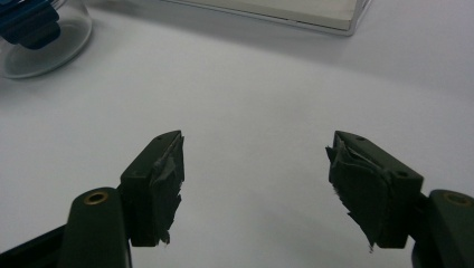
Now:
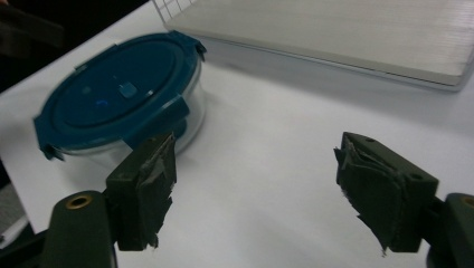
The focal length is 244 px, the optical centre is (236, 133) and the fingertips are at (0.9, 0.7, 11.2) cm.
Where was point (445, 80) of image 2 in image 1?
[340, 26]
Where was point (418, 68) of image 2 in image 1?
[320, 15]
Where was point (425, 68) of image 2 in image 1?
[325, 15]
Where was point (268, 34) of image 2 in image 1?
out of view
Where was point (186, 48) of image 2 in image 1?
out of view
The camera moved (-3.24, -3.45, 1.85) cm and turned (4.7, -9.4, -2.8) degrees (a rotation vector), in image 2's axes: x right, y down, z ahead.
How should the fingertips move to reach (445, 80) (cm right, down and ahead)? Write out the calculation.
In image 1: (340, 26)
Lens distortion: small
Corrected for the turn = (340, 26) rotated by (-4.7, 9.4, 2.8) degrees = (392, 47)
Disparity in x = 392 − 445 = -53 px
Pixels from centre = 392 − 236 = 156 px
Depth = (focal length × move right − pixels from centre × move ahead) ÷ disparity = (244 × (-3.24) − 156 × 1.85) ÷ (-53) = (-790.56 − 288.6) ÷ (-53) = -1079.16 ÷ (-53) = 20.4 cm
Right of the camera ≈ 17.7 cm
Down from the camera ≈ -4.5 cm
From the fingertips = (right, down, depth) − fingertips = (17.7, -4.5, 20.4) − (0.9, 0.7, 11.2) = (16.8, -5.2, 9.2) cm
If I closed now, would that point be between the fingertips? no
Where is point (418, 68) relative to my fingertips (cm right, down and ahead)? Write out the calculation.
In image 1: (320, 15)
Lens distortion: small
Corrected for the turn = (320, 15) rotated by (-4.7, 9.4, 2.8) degrees = (369, 36)
Disparity in x = 369 − 418 = -49 px
Pixels from centre = 369 − 236 = 133 px
Depth = (focal length × move right − pixels from centre × move ahead) ÷ disparity = (244 × (-3.24) − 133 × 1.85) ÷ (-49) = (-790.56 − 246.05) ÷ (-49) = -1036.61 ÷ (-49) = 21.2 cm
Right of the camera ≈ 16.0 cm
Down from the camera ≈ -5.7 cm
From the fingertips = (right, down, depth) − fingertips = (16.0, -5.7, 21.2) − (0.9, 0.7, 11.2) = (15.1, -6.4, 10.0) cm
If I closed now, would that point be between the fingertips? no
